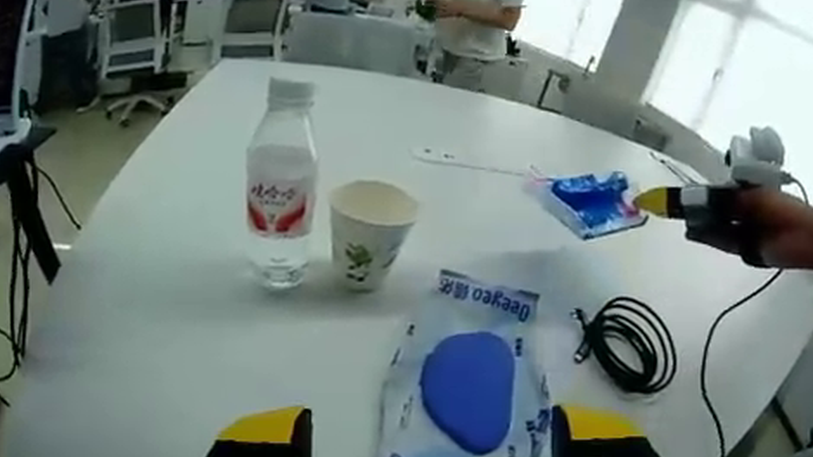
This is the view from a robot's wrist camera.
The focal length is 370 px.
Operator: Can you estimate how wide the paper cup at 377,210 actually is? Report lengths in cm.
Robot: It measures about 6.0 centimeters.
